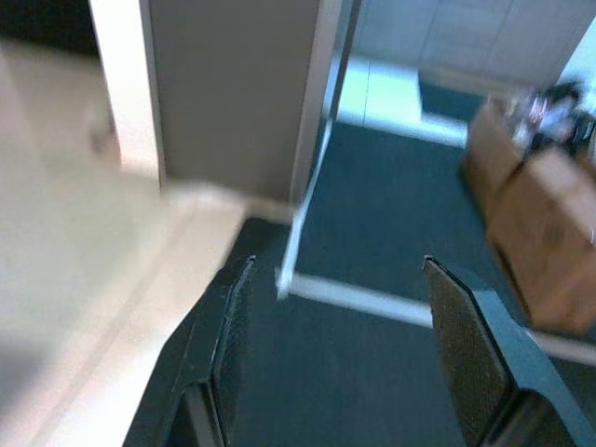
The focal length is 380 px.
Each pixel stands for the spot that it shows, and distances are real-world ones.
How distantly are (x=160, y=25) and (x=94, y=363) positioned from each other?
0.850m

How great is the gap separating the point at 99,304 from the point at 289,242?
21.62 inches

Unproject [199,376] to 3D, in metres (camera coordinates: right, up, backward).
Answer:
(-0.017, -0.027, -0.065)

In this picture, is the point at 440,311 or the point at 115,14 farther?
the point at 115,14

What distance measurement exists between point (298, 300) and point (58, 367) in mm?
574

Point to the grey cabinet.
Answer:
(234, 84)

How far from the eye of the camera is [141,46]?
1017 mm

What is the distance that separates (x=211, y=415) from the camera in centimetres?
6.9

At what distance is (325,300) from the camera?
1.045 m

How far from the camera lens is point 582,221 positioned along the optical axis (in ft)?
3.139

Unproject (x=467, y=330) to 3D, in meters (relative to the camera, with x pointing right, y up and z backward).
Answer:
(0.036, -0.024, -0.081)

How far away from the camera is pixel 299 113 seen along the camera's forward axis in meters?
1.075

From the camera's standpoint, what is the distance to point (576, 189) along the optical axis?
3.367 feet

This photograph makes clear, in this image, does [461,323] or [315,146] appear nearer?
[461,323]

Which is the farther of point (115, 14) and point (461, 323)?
point (115, 14)

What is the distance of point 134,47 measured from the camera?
102.5 cm

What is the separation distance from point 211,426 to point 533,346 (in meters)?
0.062

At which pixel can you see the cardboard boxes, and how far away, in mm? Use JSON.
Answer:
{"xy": [550, 234], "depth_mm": 1059}

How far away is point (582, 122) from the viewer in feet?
3.872
